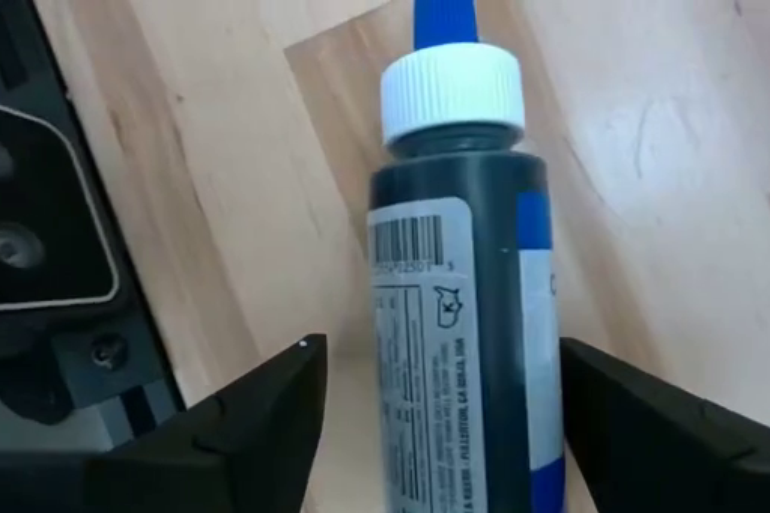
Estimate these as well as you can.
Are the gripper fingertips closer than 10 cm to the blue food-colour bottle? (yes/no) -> Yes.
